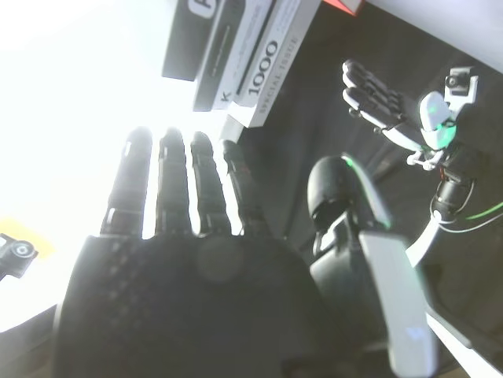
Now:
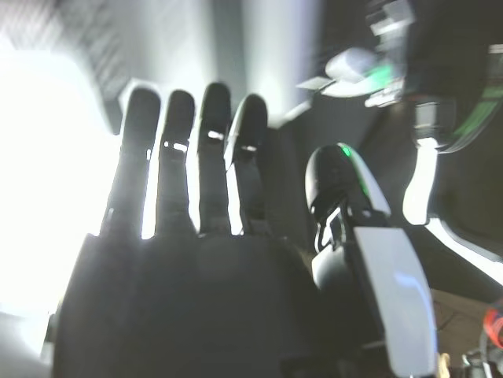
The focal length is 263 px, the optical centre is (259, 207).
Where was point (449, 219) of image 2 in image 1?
[429, 291]
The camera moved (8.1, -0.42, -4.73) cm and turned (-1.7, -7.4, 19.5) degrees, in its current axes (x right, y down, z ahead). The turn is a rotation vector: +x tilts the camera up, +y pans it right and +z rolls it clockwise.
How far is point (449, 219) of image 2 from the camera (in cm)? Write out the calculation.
Same point in image 1: (429, 291)
Lens distortion: small
With the camera's turn undone = (429, 291) rotated by (1.7, 7.4, -19.5) degrees = (500, 218)
Disparity in x = 500 - 449 = 51 px
Pixels from centre = 500 - 259 = 241 px
Depth = (focal length * move right - pixels from centre * move ahead) / disparity = (263 * 8.1 - 241 * (-4.73)) / 51 = (2130.3 - (-1139.93)) / 51 = 3270.23 / 51 = 64.1 cm
